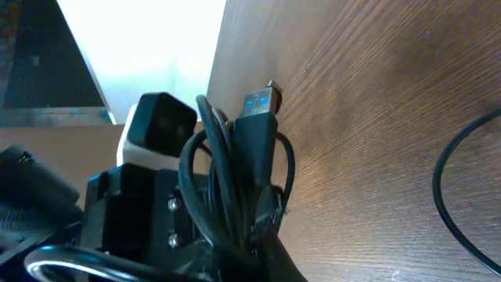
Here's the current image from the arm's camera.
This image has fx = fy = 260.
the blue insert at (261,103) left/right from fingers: 0.6 centimeters right.
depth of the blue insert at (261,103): 11.6 centimeters.
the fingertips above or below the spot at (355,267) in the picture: Above.
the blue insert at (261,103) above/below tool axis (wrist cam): 3.8 centimeters up.
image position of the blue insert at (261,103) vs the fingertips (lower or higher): Higher.
